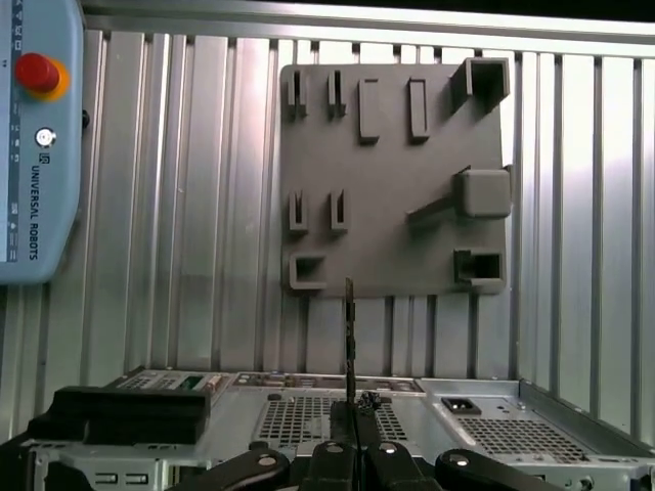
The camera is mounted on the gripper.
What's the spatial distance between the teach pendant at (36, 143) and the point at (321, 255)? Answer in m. roughly 0.26 metres
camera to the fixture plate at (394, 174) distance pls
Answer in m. Depth: 0.38 metres.
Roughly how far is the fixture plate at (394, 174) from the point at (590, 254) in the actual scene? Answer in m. Somewhere around 0.20 metres.
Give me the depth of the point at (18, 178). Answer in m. 0.34 metres.
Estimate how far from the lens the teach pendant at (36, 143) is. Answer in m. It's about 0.34 metres away.
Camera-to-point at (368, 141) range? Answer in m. I'd estimate 0.37 metres.
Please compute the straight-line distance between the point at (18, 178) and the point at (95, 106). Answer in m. Estimated: 0.09 metres.
